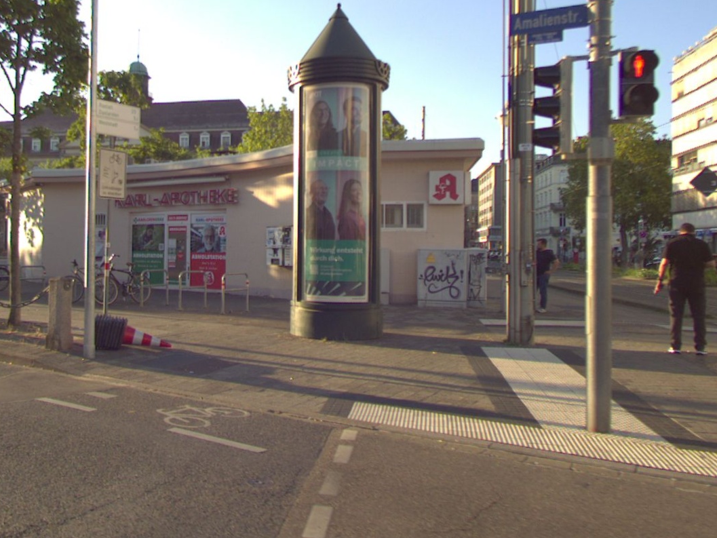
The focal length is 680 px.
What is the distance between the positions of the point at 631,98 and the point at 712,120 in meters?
59.5

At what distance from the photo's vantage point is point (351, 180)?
10.7 meters

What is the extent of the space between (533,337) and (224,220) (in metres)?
11.6

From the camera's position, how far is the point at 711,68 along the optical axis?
58928 millimetres

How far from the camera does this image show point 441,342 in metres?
10.5

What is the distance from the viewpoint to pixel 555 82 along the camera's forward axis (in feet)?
21.4

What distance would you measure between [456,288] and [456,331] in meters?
4.89

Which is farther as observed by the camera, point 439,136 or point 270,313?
point 439,136

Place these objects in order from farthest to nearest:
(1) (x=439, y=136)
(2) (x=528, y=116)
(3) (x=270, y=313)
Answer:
1. (1) (x=439, y=136)
2. (3) (x=270, y=313)
3. (2) (x=528, y=116)

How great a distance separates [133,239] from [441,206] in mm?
10614

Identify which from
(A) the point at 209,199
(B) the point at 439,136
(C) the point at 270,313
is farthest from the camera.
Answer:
(A) the point at 209,199

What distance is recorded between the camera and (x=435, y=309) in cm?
1596

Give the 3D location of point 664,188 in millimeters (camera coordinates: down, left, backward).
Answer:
(-8593, -32028, -79308)

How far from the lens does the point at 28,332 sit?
10.4m

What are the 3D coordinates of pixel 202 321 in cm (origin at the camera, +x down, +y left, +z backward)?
(97, 288, -1233)

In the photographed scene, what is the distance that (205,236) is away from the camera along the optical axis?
20496 millimetres

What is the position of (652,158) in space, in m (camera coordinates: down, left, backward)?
(-12.03, -31.84, -81.43)

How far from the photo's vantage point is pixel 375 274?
11.0 meters

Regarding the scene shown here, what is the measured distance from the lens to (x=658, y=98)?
6.07m

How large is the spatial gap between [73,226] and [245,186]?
7426 millimetres

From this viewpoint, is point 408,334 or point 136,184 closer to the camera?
point 408,334

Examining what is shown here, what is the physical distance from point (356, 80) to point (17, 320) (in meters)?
6.98

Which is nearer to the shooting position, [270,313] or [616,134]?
[616,134]
